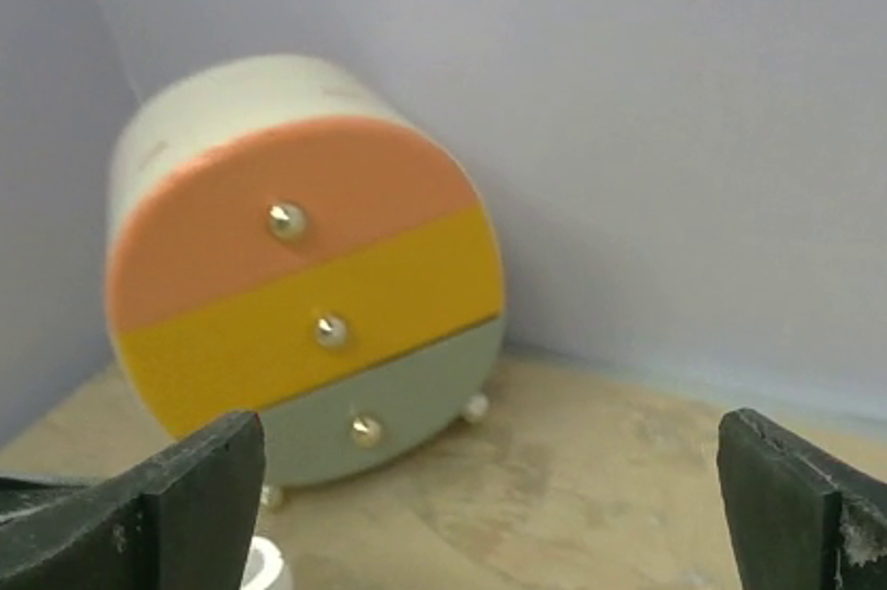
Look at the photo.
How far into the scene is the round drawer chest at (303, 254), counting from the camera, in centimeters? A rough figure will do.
47
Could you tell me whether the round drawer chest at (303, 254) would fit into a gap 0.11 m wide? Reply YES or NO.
NO
